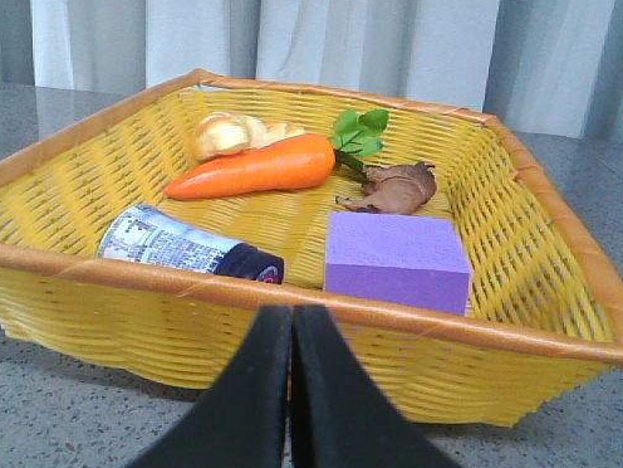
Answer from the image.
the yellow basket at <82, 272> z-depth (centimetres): 22.0
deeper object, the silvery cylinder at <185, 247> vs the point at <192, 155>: point at <192, 155>
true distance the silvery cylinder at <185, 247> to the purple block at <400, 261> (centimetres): 9.8
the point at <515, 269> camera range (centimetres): 33.9
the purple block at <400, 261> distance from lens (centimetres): 26.8
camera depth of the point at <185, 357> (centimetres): 25.6
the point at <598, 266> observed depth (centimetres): 27.9
